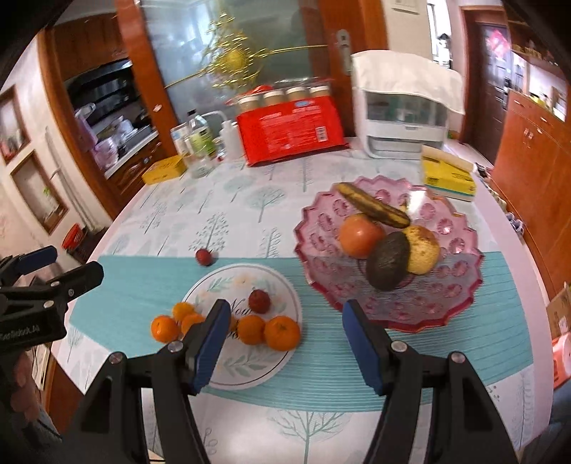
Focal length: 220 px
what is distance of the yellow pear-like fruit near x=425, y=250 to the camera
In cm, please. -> About 24.5 cm.
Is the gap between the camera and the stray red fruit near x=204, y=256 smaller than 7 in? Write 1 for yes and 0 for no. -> 0
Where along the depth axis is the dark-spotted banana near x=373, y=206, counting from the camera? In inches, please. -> The depth is 11.1 in.
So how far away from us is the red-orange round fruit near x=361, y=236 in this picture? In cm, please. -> Around 28.6 cm.
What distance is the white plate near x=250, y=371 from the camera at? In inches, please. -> Looks like 9.6 in.
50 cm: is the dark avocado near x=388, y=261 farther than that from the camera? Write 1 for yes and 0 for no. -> 0
